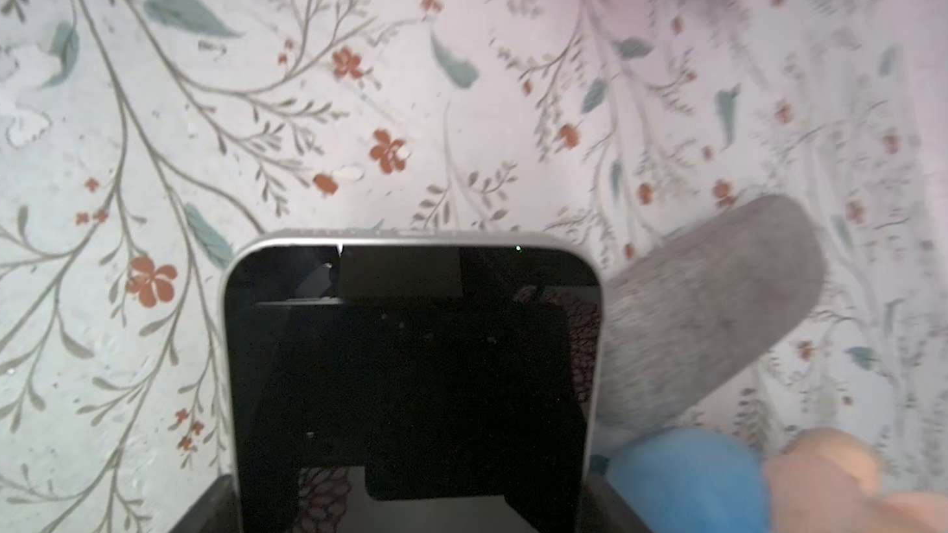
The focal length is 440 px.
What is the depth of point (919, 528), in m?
0.19
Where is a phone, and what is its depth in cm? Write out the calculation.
Pixel: (413, 353)
Endpoints: (234, 443), (588, 443)
Size in pixels = 588 - 234 = 354 px
Real size: about 8.5 cm
Distance = focal length * real size / size in pixels = 440 * 8.5 / 354 = 10.6 cm
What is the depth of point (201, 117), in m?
0.16
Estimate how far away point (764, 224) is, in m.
0.23
